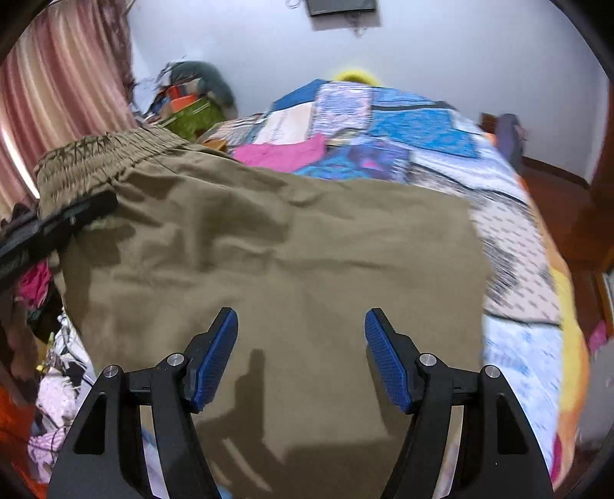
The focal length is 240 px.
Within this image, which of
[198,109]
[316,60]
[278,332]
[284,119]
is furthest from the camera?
[198,109]

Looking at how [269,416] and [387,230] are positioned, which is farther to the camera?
[387,230]

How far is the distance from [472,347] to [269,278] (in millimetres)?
174

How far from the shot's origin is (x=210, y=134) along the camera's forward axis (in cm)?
99.4

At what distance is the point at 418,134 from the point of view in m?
0.41

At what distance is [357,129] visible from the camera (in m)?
0.49

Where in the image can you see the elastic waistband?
[111, 154]

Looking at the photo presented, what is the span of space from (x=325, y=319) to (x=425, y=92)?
1.58m

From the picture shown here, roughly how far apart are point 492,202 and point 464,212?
0.323 ft

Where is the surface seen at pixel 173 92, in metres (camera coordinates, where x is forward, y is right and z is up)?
(1.203, -0.889, 1.142)

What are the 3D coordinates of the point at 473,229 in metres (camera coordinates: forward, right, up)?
(0.208, 0.190, 0.028)

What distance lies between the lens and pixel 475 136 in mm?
367

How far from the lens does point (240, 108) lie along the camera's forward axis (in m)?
1.52

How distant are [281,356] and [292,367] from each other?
0.01 m

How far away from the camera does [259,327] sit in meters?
0.16

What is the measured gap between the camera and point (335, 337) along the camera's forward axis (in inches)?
5.97

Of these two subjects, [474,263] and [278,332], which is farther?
[474,263]

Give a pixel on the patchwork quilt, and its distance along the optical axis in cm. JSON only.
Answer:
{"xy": [415, 127], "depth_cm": 43.6}

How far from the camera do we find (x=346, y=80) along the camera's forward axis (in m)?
1.18
